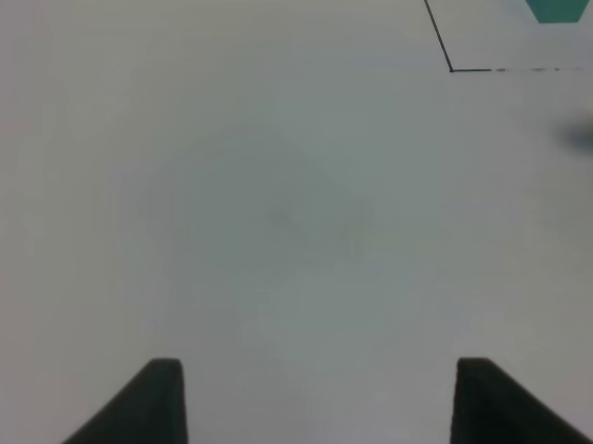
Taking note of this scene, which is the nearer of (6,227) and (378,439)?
(378,439)

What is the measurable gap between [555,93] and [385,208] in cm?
20.1

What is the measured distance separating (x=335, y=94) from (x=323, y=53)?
0.052m

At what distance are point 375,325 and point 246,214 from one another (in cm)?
11.8

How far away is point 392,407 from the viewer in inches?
13.95

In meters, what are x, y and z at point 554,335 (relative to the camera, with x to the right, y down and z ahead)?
(0.158, 0.069, 0.388)

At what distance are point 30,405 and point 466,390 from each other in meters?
0.298

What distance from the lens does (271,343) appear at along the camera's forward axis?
1.232 feet

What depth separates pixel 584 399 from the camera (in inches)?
14.30

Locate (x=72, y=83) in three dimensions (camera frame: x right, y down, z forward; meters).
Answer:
(-0.176, -0.109, 0.508)

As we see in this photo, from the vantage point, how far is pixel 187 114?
19.42 inches

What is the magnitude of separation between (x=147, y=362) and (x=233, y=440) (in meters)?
0.068

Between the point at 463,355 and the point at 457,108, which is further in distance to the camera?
the point at 457,108

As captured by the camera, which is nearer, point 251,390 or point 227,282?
point 251,390

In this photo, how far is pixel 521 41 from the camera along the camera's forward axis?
57.1cm

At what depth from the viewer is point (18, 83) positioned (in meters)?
0.505

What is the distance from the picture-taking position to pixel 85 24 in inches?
21.82

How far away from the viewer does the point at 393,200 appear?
44.9 cm

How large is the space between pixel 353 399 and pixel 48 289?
19.4cm

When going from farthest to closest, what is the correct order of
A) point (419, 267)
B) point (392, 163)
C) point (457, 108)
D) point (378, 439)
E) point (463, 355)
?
1. point (457, 108)
2. point (392, 163)
3. point (419, 267)
4. point (463, 355)
5. point (378, 439)

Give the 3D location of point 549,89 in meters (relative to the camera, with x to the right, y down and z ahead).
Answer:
(0.211, -0.111, 0.532)

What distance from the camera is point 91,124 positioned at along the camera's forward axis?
0.482 metres

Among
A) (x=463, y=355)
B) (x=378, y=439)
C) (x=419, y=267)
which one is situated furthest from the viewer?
(x=419, y=267)
